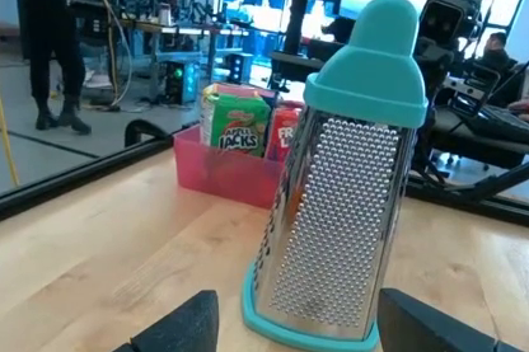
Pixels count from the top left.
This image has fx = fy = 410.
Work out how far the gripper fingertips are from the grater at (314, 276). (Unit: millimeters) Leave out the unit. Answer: 198
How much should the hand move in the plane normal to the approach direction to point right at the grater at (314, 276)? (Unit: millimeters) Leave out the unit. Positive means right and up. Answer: [31, -79]
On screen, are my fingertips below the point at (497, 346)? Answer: no
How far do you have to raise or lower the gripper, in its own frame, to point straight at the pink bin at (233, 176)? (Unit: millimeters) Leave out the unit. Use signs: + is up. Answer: -61
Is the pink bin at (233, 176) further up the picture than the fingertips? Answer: yes
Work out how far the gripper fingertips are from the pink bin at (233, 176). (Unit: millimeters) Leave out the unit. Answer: 445
